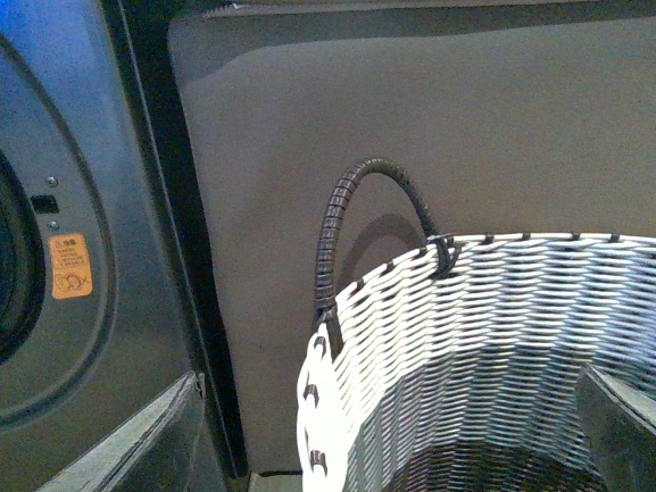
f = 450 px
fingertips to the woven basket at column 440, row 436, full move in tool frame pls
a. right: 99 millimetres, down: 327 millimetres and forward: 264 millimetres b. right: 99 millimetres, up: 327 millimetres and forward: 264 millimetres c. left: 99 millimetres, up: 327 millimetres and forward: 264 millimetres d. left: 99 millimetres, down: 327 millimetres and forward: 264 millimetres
a
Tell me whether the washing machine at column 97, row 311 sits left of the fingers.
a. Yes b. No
a
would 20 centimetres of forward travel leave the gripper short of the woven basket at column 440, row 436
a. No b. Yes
b
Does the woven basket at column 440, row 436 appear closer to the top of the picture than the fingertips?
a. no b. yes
a
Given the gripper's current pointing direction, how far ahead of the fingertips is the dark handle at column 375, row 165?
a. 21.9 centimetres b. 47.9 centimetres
a
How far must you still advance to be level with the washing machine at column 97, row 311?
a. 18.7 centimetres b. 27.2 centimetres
b
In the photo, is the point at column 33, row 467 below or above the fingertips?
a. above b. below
b
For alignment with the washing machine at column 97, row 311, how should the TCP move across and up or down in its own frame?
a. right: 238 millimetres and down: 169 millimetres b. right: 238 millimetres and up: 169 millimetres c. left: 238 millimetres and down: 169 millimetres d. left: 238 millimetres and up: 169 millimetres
c
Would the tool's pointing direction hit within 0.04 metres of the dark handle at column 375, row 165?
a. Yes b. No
a
